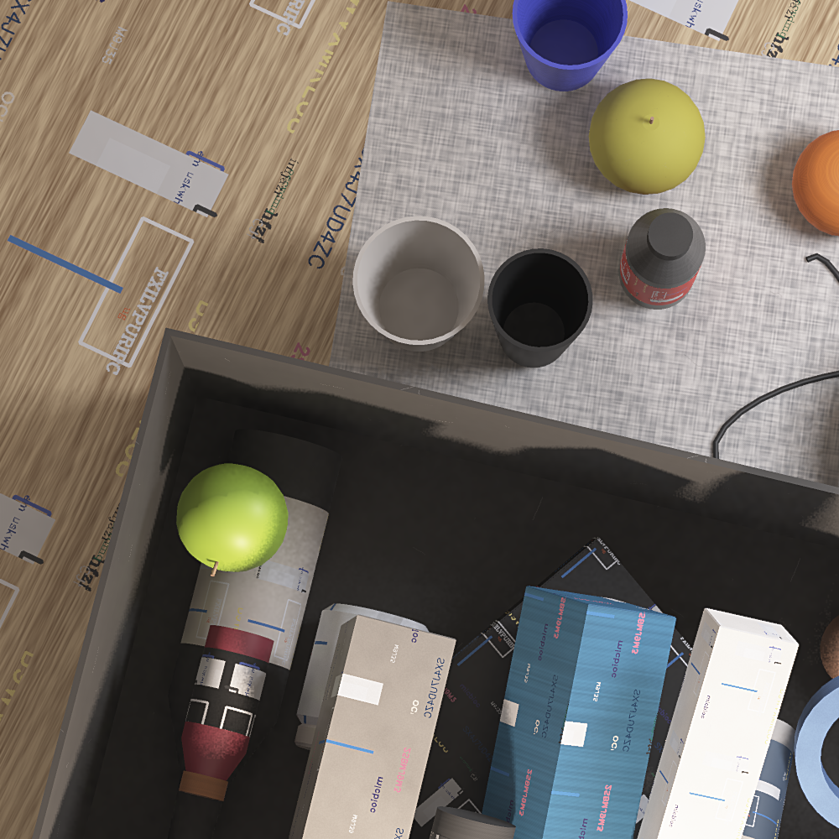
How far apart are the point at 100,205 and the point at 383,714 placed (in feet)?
1.53

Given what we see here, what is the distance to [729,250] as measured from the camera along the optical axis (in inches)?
79.91

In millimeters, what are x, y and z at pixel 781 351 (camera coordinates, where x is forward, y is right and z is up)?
(2018, 255, 48)

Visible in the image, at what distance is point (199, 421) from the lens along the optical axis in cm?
200.7

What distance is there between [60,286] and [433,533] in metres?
0.32

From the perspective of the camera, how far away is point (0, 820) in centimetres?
196.4

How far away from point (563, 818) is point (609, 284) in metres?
0.42

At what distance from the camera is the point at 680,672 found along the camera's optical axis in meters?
1.88

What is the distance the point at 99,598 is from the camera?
1769 mm

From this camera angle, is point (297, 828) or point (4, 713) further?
point (4, 713)

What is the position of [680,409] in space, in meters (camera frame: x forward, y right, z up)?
(2.011, 0.183, 0.007)

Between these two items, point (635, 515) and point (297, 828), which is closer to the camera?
point (297, 828)

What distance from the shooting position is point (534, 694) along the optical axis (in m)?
1.81

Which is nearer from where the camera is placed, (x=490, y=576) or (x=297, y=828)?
(x=297, y=828)

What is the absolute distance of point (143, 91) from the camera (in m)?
2.05

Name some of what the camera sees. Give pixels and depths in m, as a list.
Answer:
- bottle (222, 709): 1.854 m

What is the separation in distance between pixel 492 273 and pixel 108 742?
424mm

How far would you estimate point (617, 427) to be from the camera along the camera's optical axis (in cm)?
200.9
